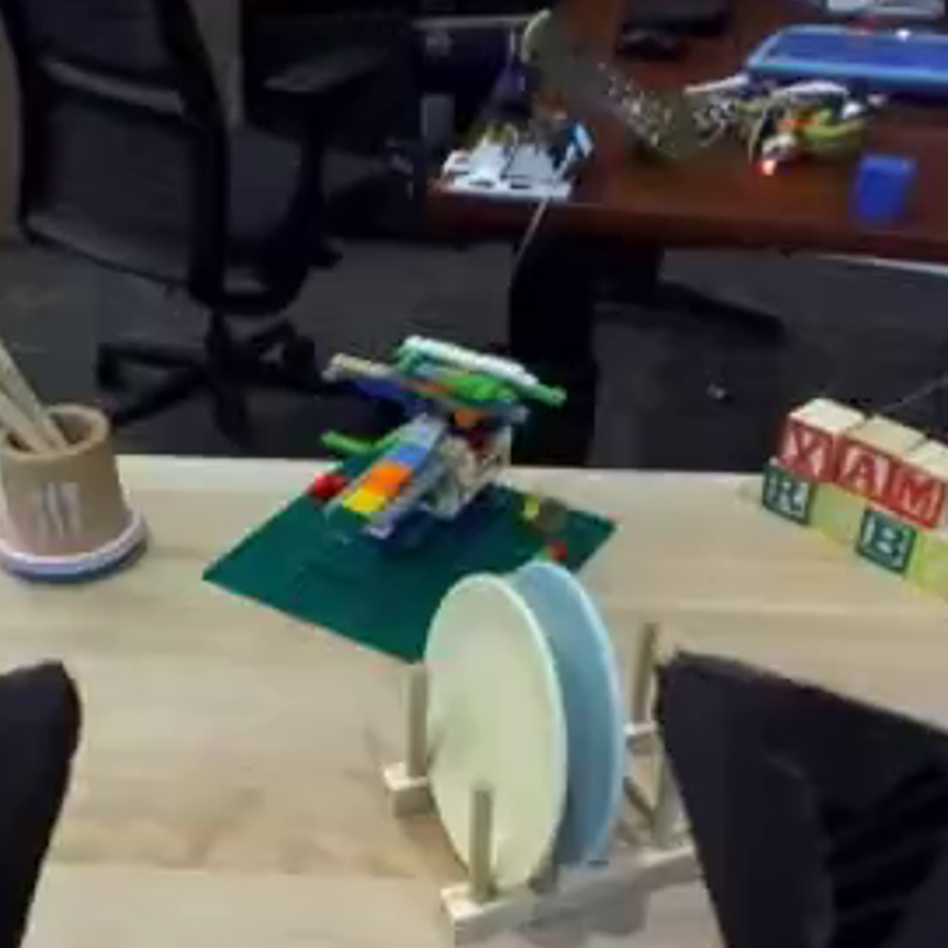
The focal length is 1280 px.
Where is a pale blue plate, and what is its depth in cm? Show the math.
Location: (557, 596)
Edge pixels: (555, 565), (601, 862)
Size in the image = √((601 - 555)² + (862 - 565)²) = 301 px
Actual size ≈ 10.5 cm
Distance = focal length · actual size / size in the image = 1280 · 10.5 / 301 = 44.7 cm
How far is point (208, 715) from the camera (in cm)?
57.6
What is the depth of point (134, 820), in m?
0.525
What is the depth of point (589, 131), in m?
1.527
